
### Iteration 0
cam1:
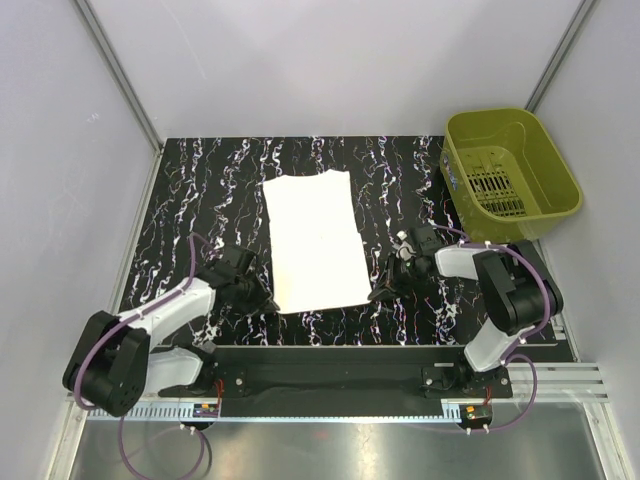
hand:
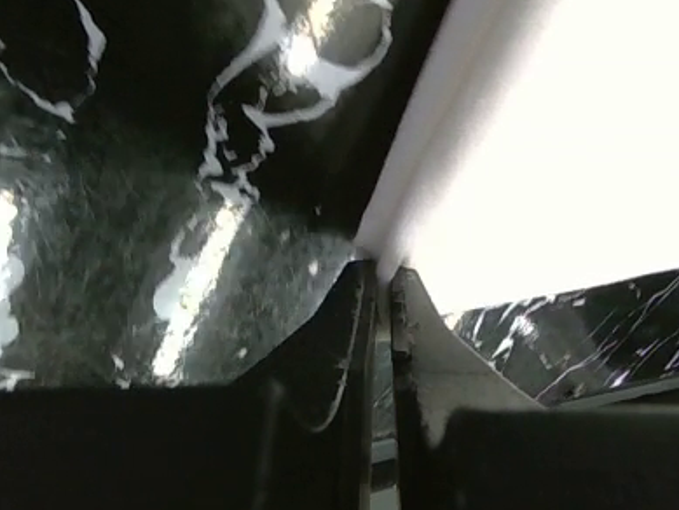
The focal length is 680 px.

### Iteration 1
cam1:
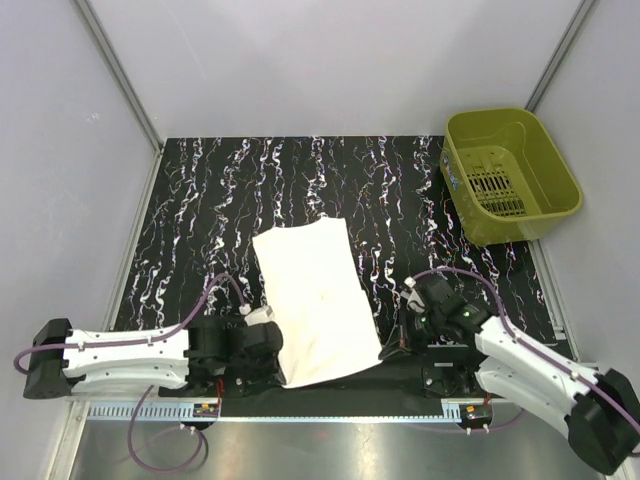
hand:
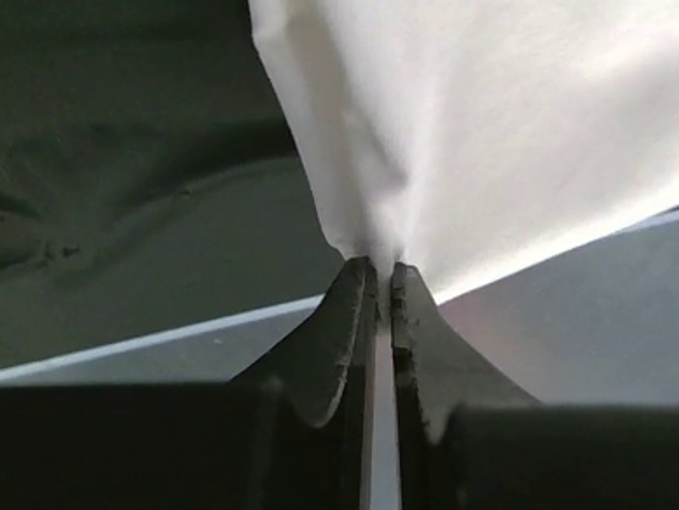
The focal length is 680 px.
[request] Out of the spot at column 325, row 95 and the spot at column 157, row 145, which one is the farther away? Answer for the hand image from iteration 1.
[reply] the spot at column 157, row 145
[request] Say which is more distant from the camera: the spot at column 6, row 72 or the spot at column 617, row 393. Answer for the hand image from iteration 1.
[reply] the spot at column 617, row 393
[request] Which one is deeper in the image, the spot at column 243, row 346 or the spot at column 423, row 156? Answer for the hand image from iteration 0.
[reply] the spot at column 243, row 346
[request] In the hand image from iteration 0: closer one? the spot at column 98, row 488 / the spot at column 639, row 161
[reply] the spot at column 98, row 488
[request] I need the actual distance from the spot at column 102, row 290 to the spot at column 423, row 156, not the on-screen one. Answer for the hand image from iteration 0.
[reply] approx. 67 mm
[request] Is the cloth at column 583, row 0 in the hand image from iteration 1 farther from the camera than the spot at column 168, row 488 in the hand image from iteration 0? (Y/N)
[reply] Y
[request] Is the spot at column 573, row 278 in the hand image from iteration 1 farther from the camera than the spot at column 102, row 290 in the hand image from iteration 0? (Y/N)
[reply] Y
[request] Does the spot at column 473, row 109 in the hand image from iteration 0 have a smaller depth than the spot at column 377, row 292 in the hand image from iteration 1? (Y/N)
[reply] Y
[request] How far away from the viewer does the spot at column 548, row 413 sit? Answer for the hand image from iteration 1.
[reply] approx. 42 mm
